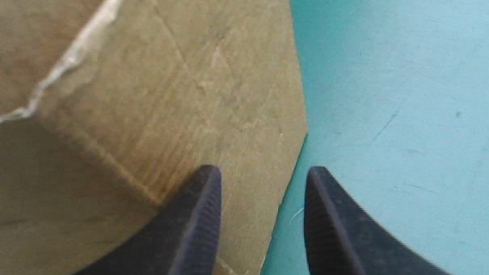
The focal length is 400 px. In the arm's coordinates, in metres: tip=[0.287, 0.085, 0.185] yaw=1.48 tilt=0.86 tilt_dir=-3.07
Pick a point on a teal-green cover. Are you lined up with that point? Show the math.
Teal-green cover: pixel (404, 35)
Going straight down, the gripper lands at: (294, 244)
Gap right in the image ≈ 0.080 m
Gap up in the image ≈ 0.139 m
Image right, in the arm's axes = (cos(yaw), sin(yaw)) = (cos(1.48), sin(1.48)) = (0.091, 0.996)
Image up, in the arm's axes = (-sin(yaw), cos(yaw)) = (-0.996, 0.091)
Move = gap right × image right + gap up × image up = 0.080 × (0.091, 0.996) + 0.139 × (-0.996, 0.091) = (-0.131, 0.092) m
New position = tip + move = (0.287, 0.085) + (-0.131, 0.092) = (0.156, 0.177) m
Length of the move = √((-0.131)² + 0.092²) = 0.160 m
Lined up (within 0.02 m)? 0.160 ≥ 0.02, so no
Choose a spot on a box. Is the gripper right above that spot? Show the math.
Box: pixel (162, 76)
Going straight down, the gripper lands at: (294, 244)
Gap right in the image ≈ -0.015 m
Gap up in the image ≈ 0.016 m
Image right, in the arm's axes = (cos(yaw), sin(yaw)) = (cos(1.48), sin(1.48)) = (0.091, 0.996)
Image up, in the arm's axes = (-sin(yaw), cos(yaw)) = (-0.996, 0.091)
Move = gap right × image right + gap up × image up = -0.015 × (0.091, 0.996) + 0.016 × (-0.996, 0.091) = (-0.017, -0.013) m
New position = tip + move = (0.287, 0.085) + (-0.017, -0.013) = (0.270, 0.072) m
Length of the move = √((-0.017)² + (-0.013)²) = 0.021 m
Lined up (within 0.02 m)? 0.021 ≥ 0.02, so no
